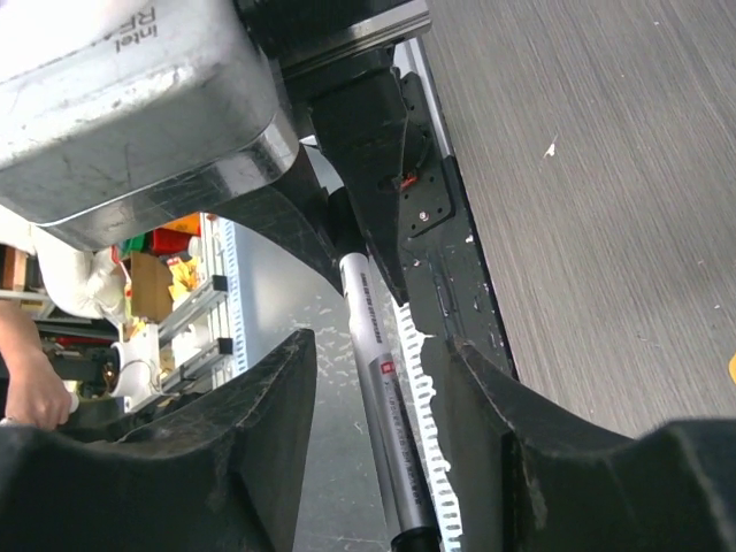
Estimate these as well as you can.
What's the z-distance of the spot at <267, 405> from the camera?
9.1 cm
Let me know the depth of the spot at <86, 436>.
104.9 cm
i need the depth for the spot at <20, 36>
6.3 cm
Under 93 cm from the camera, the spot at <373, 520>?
yes
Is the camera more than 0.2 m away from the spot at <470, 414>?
no
